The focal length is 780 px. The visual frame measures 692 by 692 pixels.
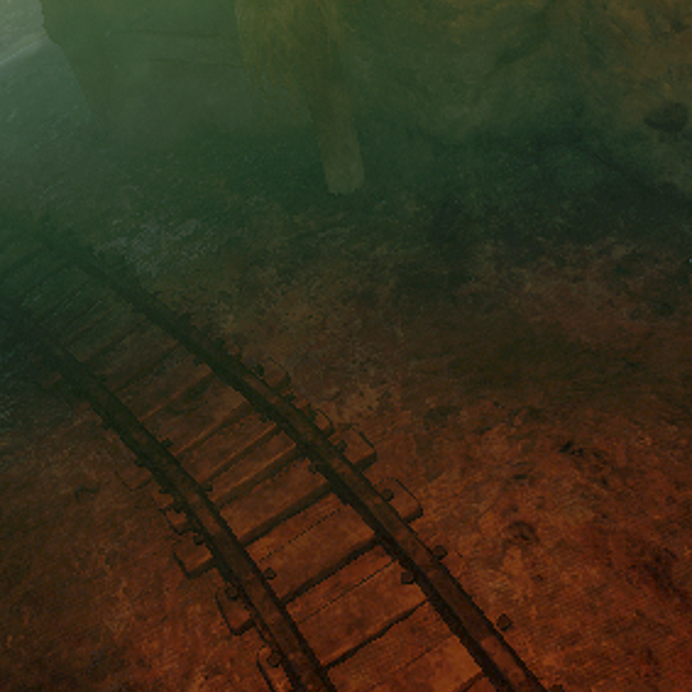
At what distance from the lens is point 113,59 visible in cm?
692

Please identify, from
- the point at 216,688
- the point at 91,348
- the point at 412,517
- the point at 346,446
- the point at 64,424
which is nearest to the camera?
the point at 216,688

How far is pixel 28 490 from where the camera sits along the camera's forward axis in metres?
4.36

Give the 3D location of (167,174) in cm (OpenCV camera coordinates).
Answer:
(-163, -153, 692)

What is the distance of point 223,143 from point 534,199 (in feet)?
9.58

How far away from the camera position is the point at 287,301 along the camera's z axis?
17.3ft

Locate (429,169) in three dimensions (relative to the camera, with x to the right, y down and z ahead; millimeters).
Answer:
(602, -1357, 6243)

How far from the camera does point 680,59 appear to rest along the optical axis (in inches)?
193

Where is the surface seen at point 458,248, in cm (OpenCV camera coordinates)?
(74, -67, 555)

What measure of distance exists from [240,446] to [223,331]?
1.03m

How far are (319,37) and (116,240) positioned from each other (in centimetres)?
234

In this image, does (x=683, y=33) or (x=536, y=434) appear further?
(x=683, y=33)

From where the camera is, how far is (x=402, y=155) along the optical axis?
21.0 ft

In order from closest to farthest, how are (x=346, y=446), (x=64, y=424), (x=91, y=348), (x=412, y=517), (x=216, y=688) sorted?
1. (x=216, y=688)
2. (x=412, y=517)
3. (x=346, y=446)
4. (x=64, y=424)
5. (x=91, y=348)

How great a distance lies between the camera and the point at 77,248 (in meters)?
6.03

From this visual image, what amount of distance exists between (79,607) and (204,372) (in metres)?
1.62

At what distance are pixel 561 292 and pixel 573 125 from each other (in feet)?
4.93

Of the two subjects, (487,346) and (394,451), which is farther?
(487,346)

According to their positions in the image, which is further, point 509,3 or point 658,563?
point 509,3

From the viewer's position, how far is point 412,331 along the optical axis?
5060 mm

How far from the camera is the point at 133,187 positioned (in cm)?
687

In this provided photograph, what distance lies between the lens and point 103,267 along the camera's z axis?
5.77 meters

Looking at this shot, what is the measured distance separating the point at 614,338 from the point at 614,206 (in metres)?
1.19
